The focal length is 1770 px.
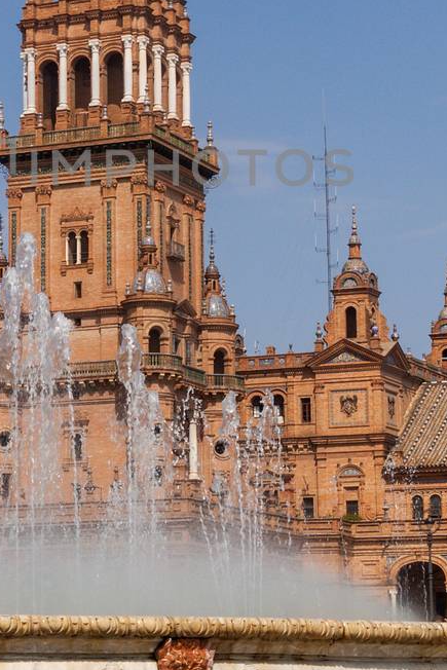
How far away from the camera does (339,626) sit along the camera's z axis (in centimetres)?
1162

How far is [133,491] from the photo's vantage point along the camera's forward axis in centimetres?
7521

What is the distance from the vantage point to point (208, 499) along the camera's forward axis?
3008 inches

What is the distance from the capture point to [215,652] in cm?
1124

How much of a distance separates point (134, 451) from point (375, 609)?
5793 centimetres

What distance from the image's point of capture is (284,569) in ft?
234

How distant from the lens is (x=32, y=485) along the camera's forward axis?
76.5 meters

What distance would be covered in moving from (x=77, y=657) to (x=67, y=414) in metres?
68.9

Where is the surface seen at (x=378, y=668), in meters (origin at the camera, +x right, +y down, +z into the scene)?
(1.01, 2.18, 11.99)

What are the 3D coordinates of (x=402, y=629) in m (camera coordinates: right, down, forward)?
(1.17, 1.93, 12.00)

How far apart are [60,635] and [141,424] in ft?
221

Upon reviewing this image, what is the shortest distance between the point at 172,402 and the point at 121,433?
8.69ft

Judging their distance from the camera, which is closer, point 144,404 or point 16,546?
point 16,546

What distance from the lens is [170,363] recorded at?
78.6m

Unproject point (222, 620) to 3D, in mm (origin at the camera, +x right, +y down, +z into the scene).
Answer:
(-13, 1757, 11190)

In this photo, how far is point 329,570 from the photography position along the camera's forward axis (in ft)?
261

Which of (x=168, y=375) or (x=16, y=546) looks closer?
(x=16, y=546)

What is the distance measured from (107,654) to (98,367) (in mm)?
68226

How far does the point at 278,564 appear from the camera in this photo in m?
76.9

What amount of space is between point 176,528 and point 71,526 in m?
4.88
